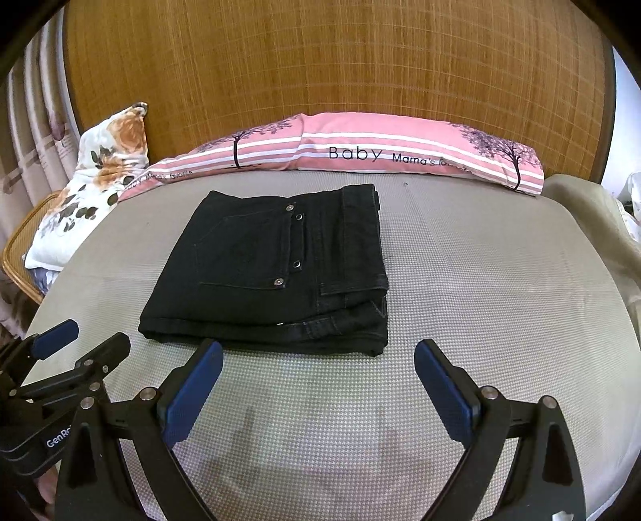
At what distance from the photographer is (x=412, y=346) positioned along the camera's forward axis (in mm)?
206

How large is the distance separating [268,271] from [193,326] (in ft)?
0.302

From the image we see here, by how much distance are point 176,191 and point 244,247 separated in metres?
0.341

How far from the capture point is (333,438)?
0.158 metres

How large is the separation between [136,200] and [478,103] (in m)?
0.884

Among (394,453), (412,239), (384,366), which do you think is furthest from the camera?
(412,239)

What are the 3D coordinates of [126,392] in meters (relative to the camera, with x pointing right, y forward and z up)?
(-0.204, 0.179, -0.126)

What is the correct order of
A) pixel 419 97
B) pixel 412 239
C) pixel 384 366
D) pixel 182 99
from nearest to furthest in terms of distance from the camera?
pixel 384 366 < pixel 412 239 < pixel 419 97 < pixel 182 99

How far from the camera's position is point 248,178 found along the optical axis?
45.0 centimetres

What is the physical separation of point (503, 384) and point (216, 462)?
0.258 metres

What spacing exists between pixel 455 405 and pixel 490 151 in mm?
510

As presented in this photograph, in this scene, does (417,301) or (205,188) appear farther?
(205,188)

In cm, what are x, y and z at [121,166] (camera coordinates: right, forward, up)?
(-63.2, 54.3, 33.8)

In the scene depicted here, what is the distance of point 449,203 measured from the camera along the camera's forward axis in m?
0.356

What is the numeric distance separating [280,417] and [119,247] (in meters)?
0.430

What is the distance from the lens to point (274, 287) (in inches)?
8.90

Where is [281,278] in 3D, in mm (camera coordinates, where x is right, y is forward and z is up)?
(-36, 235, -5)

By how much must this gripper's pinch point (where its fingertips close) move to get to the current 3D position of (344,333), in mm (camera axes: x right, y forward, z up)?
(20, 68, -13)

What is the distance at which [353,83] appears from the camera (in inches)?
17.67

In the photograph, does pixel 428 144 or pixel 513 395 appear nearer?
pixel 513 395

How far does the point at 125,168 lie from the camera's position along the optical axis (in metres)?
0.551

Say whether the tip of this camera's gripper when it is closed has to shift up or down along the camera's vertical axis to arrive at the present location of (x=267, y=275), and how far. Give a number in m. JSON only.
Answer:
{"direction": "up", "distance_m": 0.034}

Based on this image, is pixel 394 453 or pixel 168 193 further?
pixel 168 193

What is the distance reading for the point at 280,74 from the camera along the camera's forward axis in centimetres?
44.9

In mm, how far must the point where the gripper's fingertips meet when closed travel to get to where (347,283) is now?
83

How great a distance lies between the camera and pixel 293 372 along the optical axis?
199mm

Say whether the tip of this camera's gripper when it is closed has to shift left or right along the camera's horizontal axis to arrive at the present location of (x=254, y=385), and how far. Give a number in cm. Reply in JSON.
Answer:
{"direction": "left", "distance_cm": 5.7}
